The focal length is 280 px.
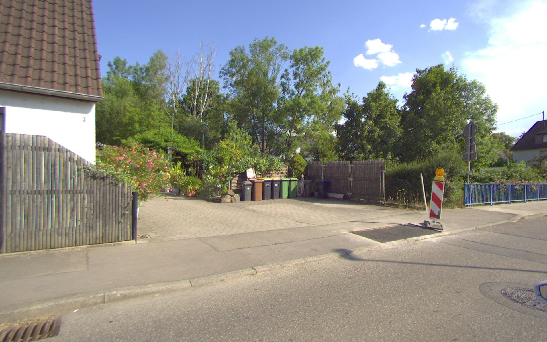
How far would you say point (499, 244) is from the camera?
255 inches

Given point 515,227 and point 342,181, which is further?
point 342,181

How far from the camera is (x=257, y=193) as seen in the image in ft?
45.8

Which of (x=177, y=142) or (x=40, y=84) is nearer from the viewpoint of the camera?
(x=40, y=84)

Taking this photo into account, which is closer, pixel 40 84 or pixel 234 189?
pixel 40 84

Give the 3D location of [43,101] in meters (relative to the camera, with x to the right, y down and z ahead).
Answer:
(-4.94, -1.47, 5.98)

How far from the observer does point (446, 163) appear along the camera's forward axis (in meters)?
13.0

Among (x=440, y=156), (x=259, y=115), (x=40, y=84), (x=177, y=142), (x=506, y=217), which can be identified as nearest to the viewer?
(x=40, y=84)

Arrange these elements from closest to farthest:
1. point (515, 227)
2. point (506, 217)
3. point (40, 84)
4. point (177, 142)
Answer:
point (40, 84) → point (515, 227) → point (506, 217) → point (177, 142)

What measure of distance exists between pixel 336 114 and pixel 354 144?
50.2 ft

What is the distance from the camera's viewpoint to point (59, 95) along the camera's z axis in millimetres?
5864

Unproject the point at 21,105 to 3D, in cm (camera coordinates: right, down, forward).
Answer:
(-523, -134, 576)

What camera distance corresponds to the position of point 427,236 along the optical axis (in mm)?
7080

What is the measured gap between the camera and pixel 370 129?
20.7m

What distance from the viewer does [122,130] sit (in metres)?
41.1

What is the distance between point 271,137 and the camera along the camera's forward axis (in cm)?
2885

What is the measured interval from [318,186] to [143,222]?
9363 millimetres

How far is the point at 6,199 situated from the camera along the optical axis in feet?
14.3

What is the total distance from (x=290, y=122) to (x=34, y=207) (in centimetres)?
2593

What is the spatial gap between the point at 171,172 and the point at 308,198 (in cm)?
831

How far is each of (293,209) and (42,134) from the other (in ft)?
25.8

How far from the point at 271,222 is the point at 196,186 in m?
7.91

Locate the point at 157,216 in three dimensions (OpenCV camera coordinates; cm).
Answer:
(-387, 136, 917)
